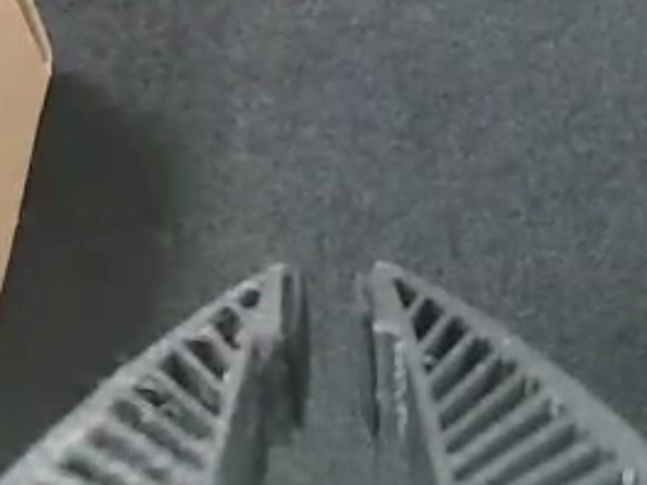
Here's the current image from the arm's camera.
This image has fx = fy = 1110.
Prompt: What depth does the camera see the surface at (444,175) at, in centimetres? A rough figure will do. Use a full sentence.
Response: From the lens, the surface at (444,175) is about 21 centimeters away.

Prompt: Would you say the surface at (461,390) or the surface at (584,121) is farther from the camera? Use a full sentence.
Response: Of the surface at (461,390) and the surface at (584,121), the one sitting further away is the surface at (584,121).

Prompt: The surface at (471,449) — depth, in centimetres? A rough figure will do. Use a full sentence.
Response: The surface at (471,449) lies at roughly 10 centimeters from the camera.

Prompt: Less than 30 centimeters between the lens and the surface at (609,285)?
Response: yes

